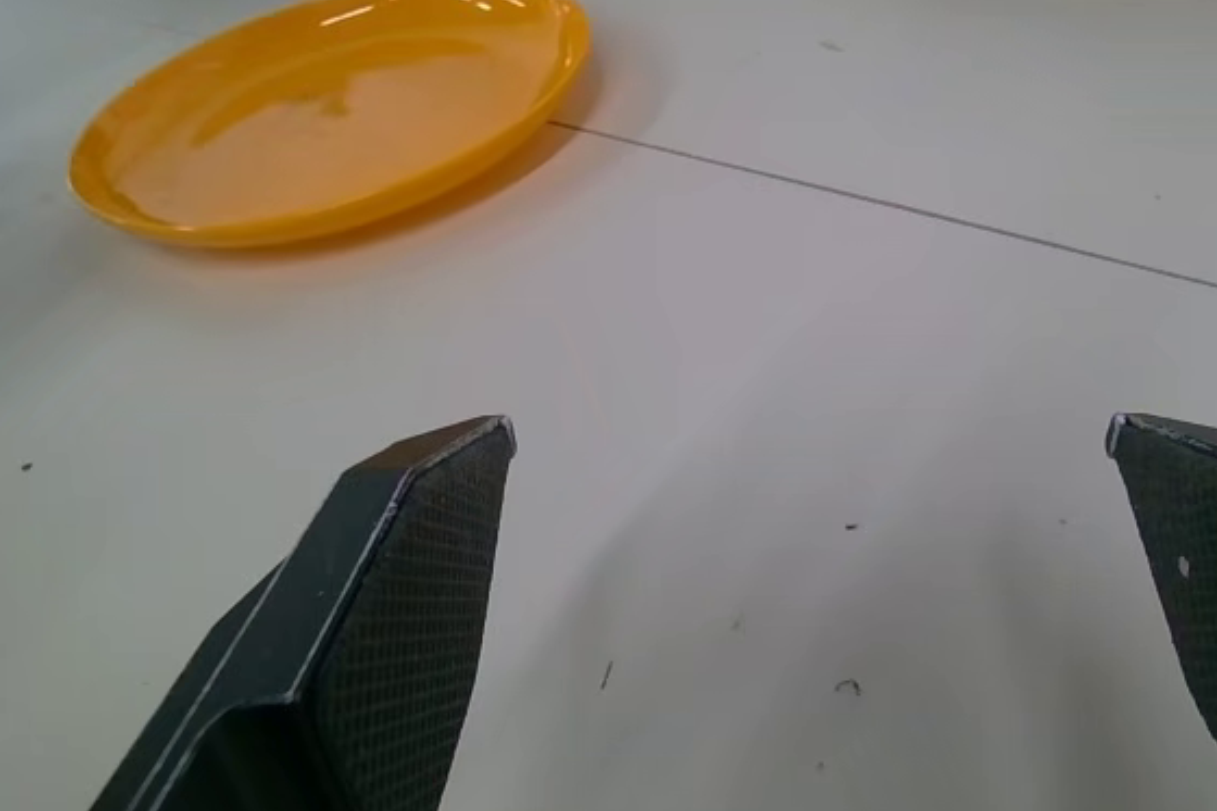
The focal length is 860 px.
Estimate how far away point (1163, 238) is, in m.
0.22
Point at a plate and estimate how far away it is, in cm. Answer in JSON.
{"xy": [333, 111], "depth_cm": 34.1}
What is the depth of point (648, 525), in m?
0.18
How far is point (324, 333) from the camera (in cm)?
25.0
